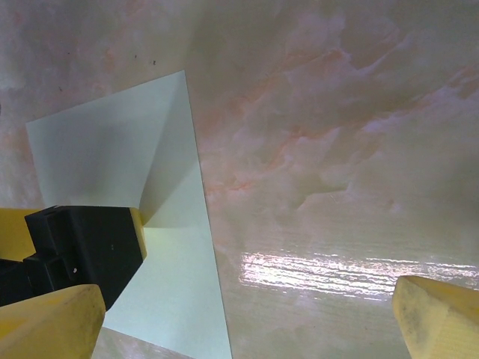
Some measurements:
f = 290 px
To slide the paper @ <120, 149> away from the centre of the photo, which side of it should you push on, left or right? Right.
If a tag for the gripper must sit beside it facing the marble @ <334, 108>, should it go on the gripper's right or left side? Right.
